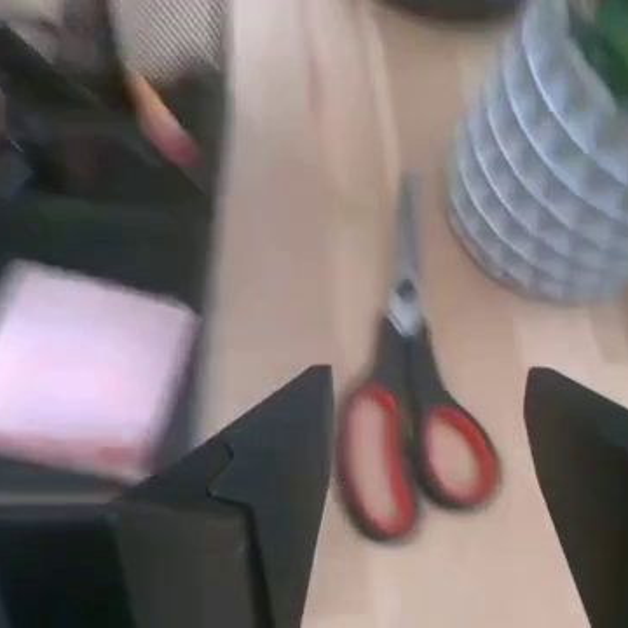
Question: Facing the same way as the lens, would the red-handled scissors at (410, 426) be off to your left or right?
Answer: right

Question: Once the photo is flipped left to right, which side of the frame holds the organizer at (75, 227), left or right?
Answer: right

Question: Would it be wrong to say the part of the white pot at (583, 175) is in the left half of the picture?
Answer: yes

